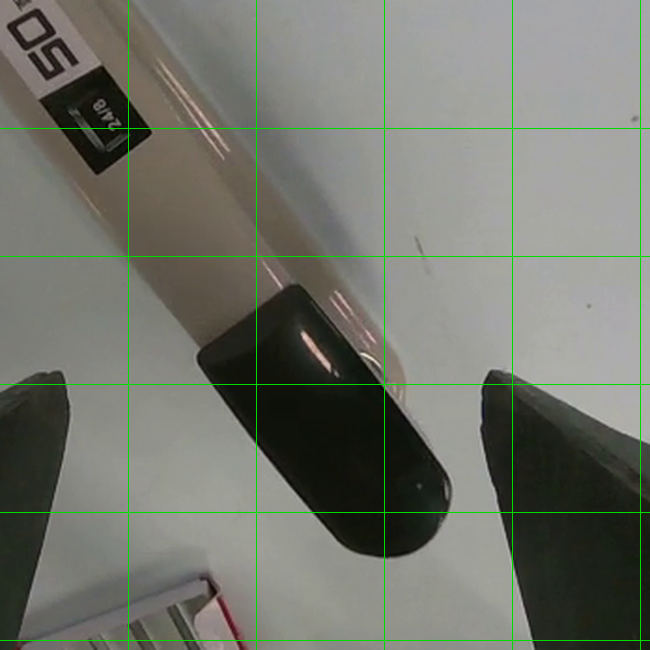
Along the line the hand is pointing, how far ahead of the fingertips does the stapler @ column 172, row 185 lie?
Approx. 2.2 cm
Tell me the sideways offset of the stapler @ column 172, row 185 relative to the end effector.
Left by 1.6 cm
